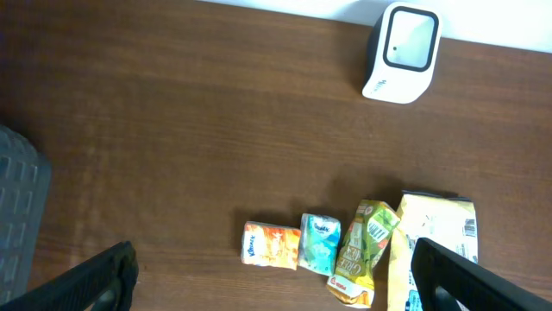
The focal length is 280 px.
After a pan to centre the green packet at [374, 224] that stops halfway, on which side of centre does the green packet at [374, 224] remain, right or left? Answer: Right
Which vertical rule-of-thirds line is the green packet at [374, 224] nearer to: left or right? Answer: Right
